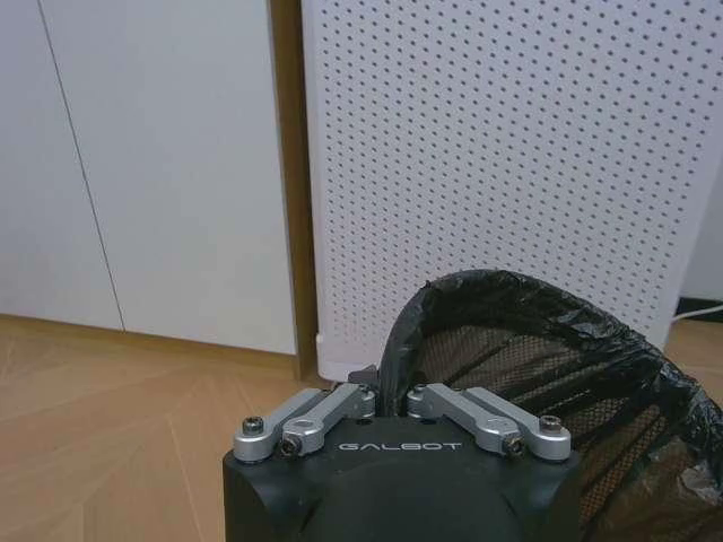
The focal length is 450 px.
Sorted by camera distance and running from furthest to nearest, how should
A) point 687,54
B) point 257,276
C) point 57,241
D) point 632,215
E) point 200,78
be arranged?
point 57,241
point 257,276
point 200,78
point 632,215
point 687,54

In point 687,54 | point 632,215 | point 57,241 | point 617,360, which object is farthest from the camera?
point 57,241

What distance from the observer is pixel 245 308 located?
33.32 inches

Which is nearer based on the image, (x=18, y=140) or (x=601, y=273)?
(x=601, y=273)

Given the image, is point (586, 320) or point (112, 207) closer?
point (586, 320)

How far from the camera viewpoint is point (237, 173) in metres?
0.736

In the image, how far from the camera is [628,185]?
57.8cm

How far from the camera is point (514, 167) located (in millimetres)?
606

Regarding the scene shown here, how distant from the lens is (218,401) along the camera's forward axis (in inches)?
33.58

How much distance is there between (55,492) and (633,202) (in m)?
0.927

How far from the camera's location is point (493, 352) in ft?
0.954

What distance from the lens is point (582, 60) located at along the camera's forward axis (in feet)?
1.761

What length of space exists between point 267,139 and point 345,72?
6.50 inches

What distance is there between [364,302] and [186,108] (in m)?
0.425

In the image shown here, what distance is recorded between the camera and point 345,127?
2.116ft

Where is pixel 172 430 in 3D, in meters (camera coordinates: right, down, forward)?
(-0.336, 0.269, 0.785)

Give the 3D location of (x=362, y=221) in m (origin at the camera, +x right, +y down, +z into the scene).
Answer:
(-0.001, -0.088, 0.696)

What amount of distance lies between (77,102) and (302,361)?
60.6cm

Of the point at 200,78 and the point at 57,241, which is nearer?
the point at 200,78

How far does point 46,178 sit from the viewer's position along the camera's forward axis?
33.02 inches

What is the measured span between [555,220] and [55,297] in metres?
1.002

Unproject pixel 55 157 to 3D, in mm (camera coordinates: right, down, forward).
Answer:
(-564, -223, 813)

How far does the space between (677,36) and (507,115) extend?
0.650 ft
